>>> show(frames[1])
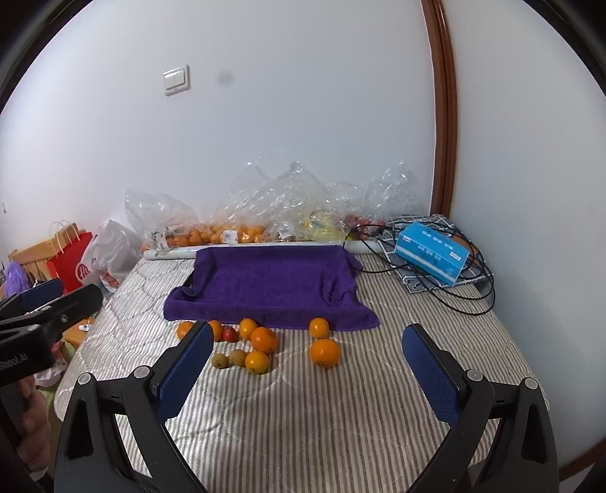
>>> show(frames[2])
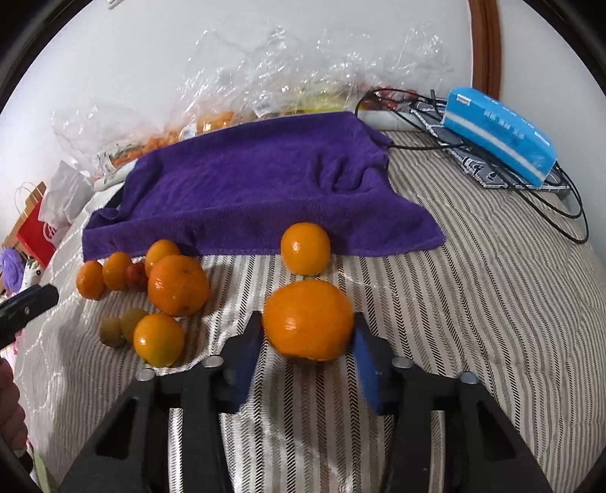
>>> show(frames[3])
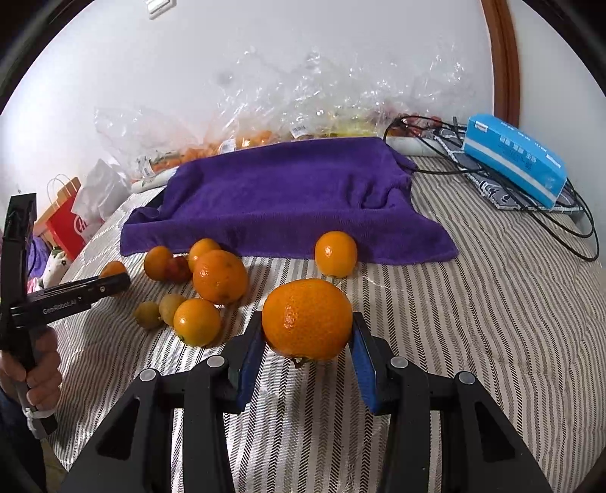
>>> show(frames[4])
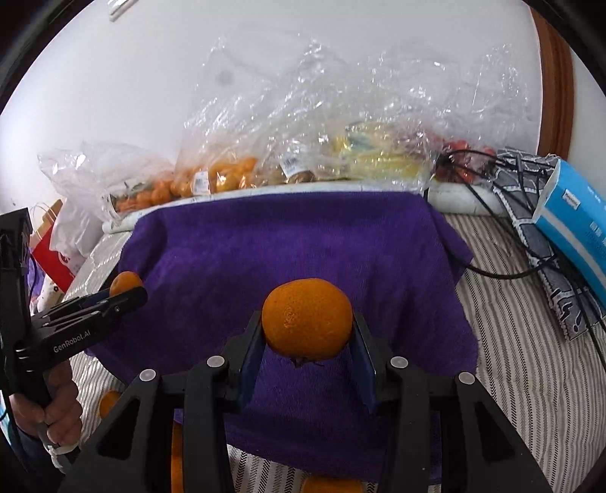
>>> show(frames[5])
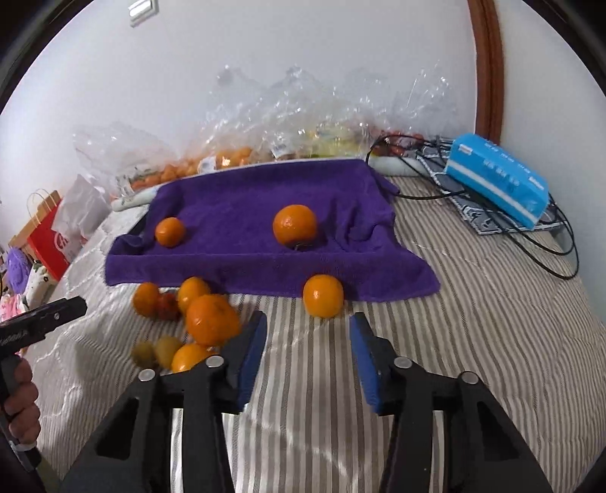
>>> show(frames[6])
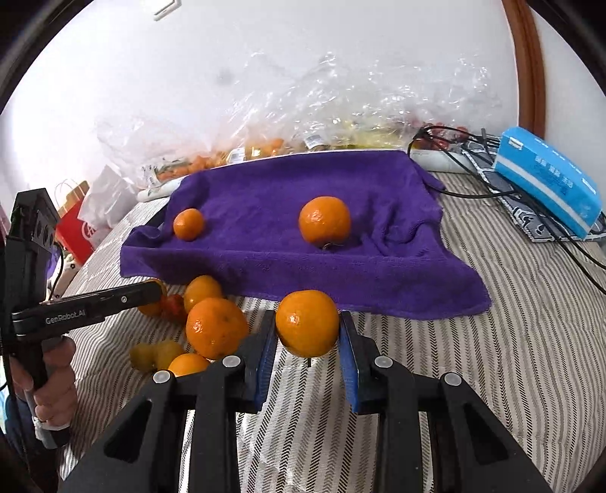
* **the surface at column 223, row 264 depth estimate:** 171mm
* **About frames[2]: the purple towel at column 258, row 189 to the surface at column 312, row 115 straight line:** 146mm
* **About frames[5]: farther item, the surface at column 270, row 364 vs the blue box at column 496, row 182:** the blue box at column 496, row 182
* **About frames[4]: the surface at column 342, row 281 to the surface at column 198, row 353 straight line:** 126mm
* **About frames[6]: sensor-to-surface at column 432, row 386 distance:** 64mm
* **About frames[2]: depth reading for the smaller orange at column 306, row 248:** 136mm
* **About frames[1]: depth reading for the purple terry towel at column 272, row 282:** 480mm
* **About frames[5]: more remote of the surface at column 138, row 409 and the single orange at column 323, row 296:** the single orange at column 323, row 296
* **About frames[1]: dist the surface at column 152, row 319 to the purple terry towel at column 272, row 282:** 274mm
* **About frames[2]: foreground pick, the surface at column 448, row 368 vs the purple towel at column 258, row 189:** the surface at column 448, row 368
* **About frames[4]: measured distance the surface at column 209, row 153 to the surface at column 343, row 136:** 217mm
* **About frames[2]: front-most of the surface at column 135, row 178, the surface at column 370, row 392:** the surface at column 370, row 392
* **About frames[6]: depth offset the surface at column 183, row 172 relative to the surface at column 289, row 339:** 343mm
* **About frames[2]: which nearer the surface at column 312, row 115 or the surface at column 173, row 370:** the surface at column 173, row 370
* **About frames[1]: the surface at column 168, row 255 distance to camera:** 580mm
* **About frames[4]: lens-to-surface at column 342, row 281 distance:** 178mm
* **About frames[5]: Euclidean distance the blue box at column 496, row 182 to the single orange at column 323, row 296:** 269mm
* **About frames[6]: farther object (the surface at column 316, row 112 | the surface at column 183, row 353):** the surface at column 316, row 112
